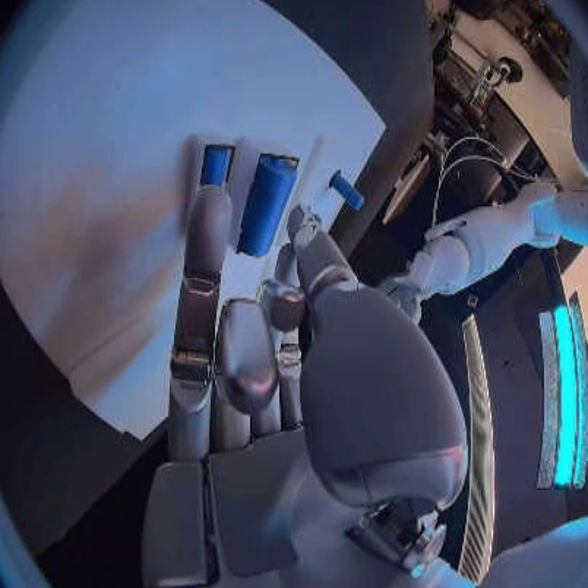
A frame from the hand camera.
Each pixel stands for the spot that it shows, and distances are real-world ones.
Find the distance between the spot at (462, 268) and the spot at (373, 201).
Answer: 11.3 in
Estimate the distance from the camera to the spot at (322, 139).
Answer: 6.6 in
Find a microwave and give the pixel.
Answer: I'd need a view that shows the microwave, and this one doesn't.
At which pixel can you see a short blue peg, and how far away, in inches?
Answer: (347, 190), 8.2 in
